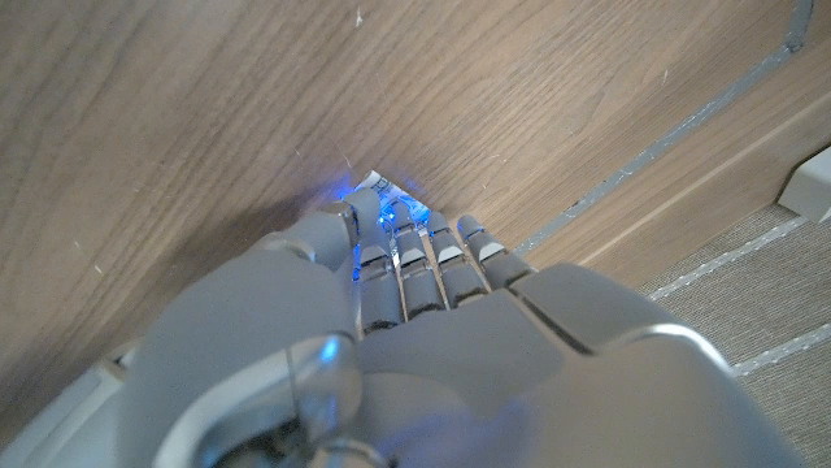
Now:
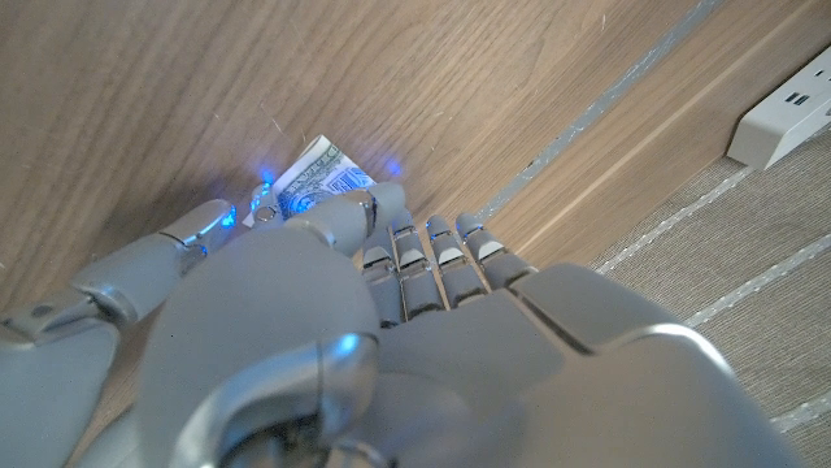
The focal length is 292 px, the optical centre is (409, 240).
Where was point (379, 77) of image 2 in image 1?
[446, 123]
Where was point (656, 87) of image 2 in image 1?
[711, 136]
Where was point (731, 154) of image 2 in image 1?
[783, 202]
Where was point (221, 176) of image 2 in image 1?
[292, 204]
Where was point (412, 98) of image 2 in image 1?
[472, 141]
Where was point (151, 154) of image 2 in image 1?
[237, 183]
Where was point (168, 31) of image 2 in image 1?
[270, 82]
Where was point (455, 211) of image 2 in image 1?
hidden
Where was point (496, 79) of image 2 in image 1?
[554, 127]
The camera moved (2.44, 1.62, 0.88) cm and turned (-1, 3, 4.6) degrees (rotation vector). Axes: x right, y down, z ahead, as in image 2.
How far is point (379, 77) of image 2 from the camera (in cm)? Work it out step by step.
In image 1: (446, 123)
Lens distortion: small, but non-square pixels can throw off triangulation
Estimated depth ≈ 16.5 cm
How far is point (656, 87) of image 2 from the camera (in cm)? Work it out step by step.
In image 1: (711, 136)
Lens distortion: small, but non-square pixels can throw off triangulation
Estimated depth ≈ 25.9 cm
